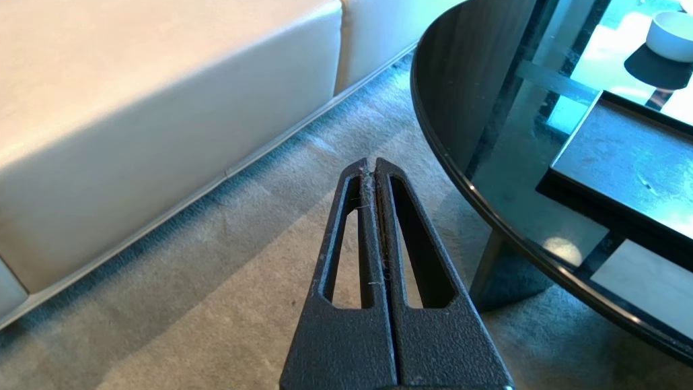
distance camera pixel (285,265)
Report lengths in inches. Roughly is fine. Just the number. 39
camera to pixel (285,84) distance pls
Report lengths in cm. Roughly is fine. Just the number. 95
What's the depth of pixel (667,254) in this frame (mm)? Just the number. 502
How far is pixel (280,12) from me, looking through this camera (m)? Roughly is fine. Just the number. 0.87
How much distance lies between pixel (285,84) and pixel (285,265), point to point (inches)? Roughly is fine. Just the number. 16
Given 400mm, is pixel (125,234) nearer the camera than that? no
